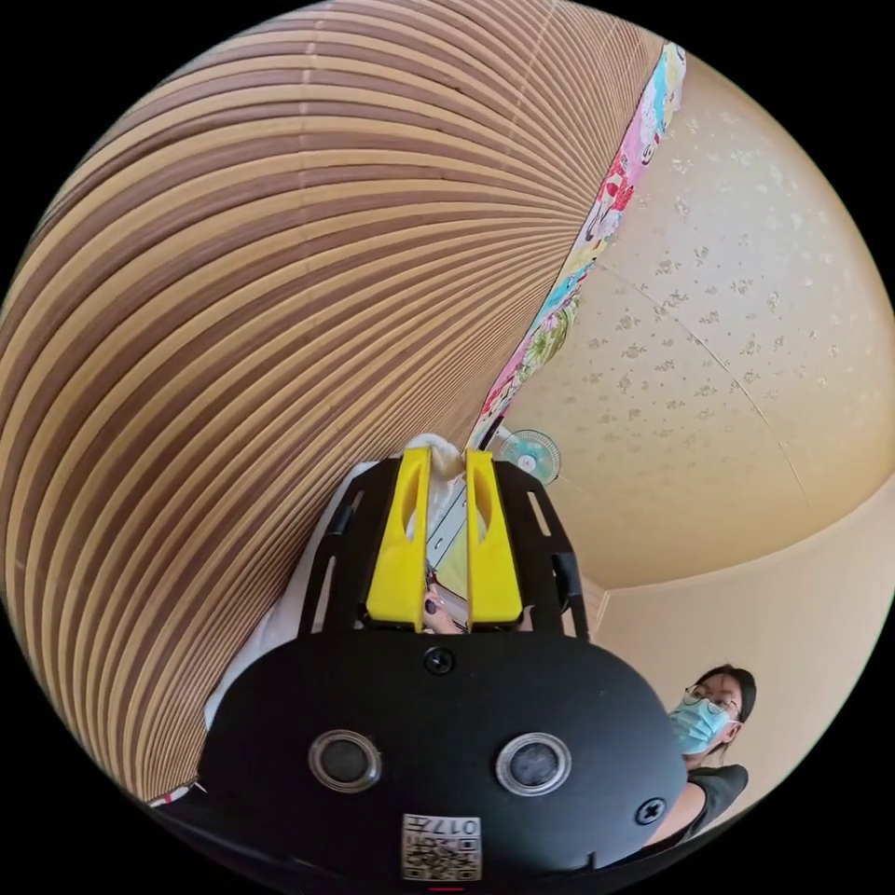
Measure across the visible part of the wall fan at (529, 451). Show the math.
Physical span ≈ 31.6 cm
Opposite edges: (505, 438), (560, 468)
Apparent span = sqrt((560 - 505)^2 + (468 - 438)^2) = 63 px
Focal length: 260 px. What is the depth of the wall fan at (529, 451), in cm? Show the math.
Depth = focal length * physical span / apparent span = 260 * 31.6 / 63 = 130.4 cm
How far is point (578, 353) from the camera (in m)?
1.00
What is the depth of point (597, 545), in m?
1.99
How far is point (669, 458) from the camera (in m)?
1.06
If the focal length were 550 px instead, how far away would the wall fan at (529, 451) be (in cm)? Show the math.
Depth = focal length * physical span / apparent span = 550 * 31.6 / 63 = 275.9 cm
